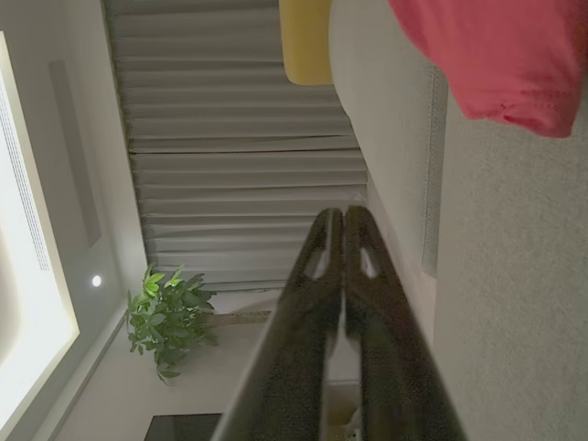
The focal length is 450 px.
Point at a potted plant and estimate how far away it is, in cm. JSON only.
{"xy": [170, 307], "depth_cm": 335.5}
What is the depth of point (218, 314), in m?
3.650
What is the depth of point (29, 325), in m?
2.833
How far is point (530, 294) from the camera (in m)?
0.226
